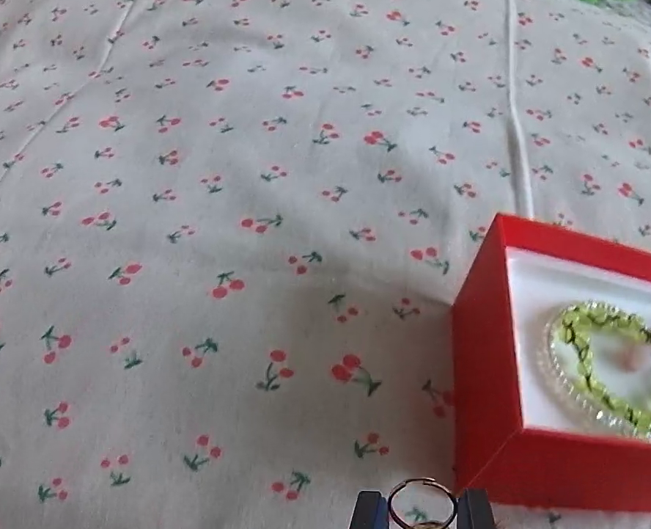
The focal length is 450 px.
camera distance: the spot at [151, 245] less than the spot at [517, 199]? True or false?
True.
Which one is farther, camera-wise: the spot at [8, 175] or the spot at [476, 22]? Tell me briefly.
Farther: the spot at [476, 22]
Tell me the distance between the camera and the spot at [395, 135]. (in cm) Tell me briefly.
Looks like 30.6cm.
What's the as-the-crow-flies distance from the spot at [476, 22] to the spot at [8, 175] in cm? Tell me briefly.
~35.1cm
